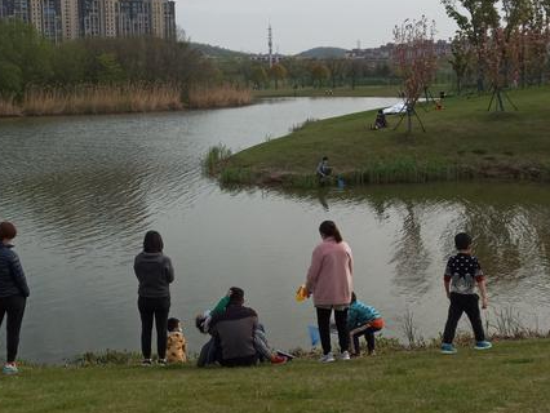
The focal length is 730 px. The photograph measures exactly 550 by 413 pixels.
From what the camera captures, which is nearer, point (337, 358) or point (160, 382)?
point (160, 382)

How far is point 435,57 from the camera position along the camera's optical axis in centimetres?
4078

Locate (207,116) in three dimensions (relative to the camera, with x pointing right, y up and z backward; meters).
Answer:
(-6.17, 8.16, -65.56)

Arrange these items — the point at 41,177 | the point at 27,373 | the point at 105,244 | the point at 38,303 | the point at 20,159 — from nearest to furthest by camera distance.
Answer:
the point at 27,373 → the point at 38,303 → the point at 105,244 → the point at 41,177 → the point at 20,159

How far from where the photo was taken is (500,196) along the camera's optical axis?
2559 cm

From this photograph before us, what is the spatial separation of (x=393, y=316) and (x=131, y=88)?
6460cm

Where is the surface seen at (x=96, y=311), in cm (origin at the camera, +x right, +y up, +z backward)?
(-339, -199, -1371)

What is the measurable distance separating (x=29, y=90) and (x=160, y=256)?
225ft

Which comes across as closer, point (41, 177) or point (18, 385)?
point (18, 385)

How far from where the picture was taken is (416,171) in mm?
29280

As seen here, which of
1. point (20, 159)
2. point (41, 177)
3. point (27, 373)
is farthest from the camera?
point (20, 159)

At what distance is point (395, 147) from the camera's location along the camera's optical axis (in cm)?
3197

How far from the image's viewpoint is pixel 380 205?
24.6 meters

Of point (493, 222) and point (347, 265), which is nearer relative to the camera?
point (347, 265)

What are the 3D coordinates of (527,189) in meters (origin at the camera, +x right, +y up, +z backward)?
(9.13, 0.66, -27.08)

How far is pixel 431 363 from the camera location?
907 centimetres

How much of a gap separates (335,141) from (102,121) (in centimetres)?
3224

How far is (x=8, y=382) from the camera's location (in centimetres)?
854

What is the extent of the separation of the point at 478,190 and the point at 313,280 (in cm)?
1871

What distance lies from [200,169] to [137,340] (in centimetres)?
2070

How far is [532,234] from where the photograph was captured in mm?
19852

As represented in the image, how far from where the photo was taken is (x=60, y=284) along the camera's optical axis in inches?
606

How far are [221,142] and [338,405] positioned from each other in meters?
37.2
